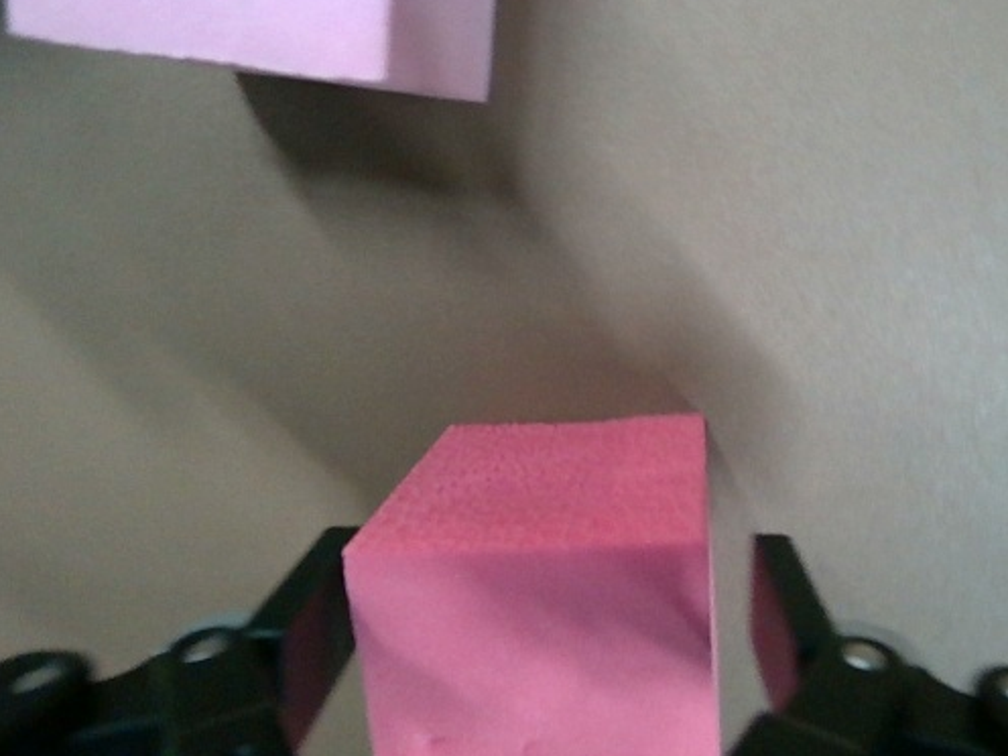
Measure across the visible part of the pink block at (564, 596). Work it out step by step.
Actual size ≈ 5.9 cm
Edge pixels: (351, 607), (711, 589)
Size in the image = √((711 - 351)² + (607 - 589)²) = 360 px
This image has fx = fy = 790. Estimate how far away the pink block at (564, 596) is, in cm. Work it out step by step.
Distance from the camera = focal length × actual size / size in the image = 790 × 5.9 / 360 = 12.9 cm
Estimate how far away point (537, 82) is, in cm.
16.8
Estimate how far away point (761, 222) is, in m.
0.169
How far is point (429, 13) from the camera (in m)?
0.126
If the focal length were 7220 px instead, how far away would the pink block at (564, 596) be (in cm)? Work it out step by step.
Distance from the camera = focal length × actual size / size in the image = 7220 × 5.9 / 360 = 118.3 cm
